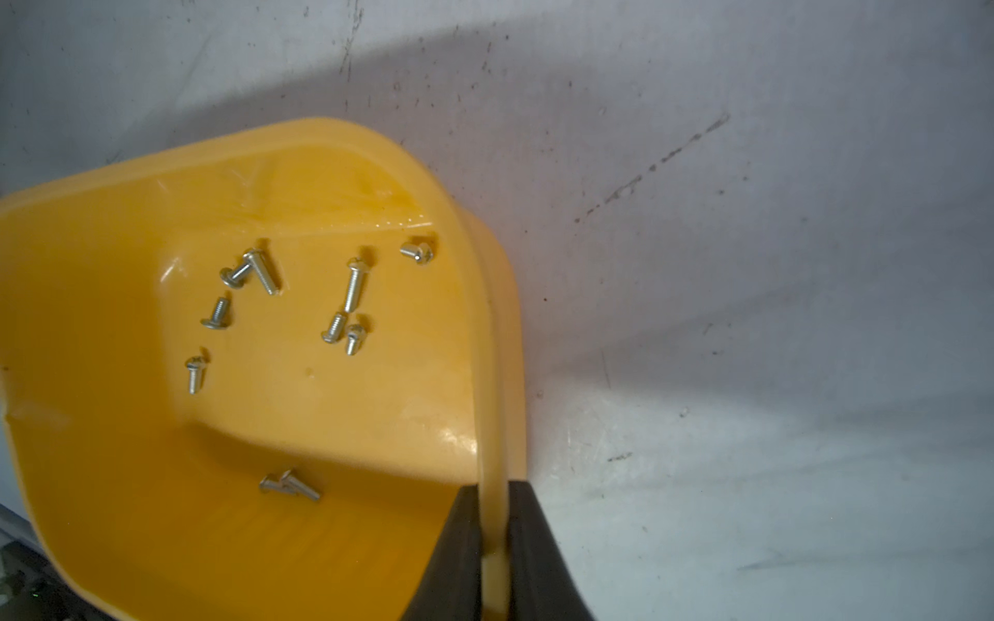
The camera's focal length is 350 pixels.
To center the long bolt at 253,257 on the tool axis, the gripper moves 123 mm to the left and 29 mm up.
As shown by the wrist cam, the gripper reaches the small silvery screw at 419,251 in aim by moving up.
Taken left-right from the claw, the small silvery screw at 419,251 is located 31 mm to the left.
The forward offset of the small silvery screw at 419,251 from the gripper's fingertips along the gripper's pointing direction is 78 mm.
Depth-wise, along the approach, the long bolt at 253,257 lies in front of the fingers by 107 mm.
